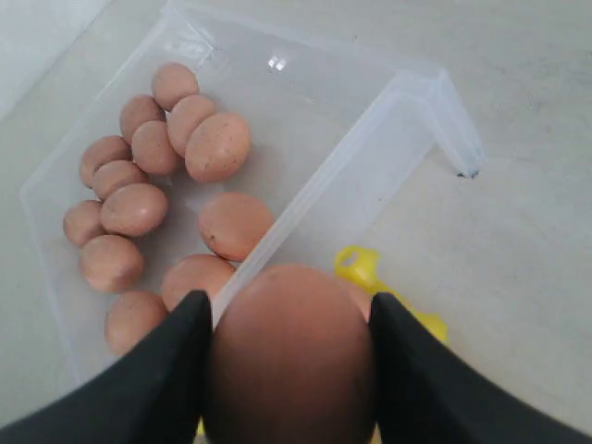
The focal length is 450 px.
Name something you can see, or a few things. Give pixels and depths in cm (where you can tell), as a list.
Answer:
- held egg (291, 355): 8.8 cm
- clear box (370, 139)

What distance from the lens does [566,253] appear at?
20.2cm

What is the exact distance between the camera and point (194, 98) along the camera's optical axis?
0.37 m

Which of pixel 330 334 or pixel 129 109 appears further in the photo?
pixel 129 109

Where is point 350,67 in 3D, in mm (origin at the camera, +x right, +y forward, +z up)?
(32, 263, 78)

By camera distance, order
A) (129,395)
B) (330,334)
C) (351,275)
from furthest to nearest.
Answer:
(351,275) > (330,334) > (129,395)

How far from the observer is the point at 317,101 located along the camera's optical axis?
13.92 inches

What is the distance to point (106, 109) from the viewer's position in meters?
0.44

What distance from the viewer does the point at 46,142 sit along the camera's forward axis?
0.64 metres

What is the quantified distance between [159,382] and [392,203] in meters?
0.21

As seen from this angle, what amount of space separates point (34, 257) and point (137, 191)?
21.4 cm

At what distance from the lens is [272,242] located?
0.704 feet

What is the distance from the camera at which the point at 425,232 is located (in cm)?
24.5

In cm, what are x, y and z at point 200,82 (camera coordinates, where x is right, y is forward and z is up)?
(-9.7, 47.1, 12.4)

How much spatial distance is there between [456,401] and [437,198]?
19.2 cm

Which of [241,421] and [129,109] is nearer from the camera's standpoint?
[241,421]

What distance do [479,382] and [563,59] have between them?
0.24 m

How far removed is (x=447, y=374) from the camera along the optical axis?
0.262ft
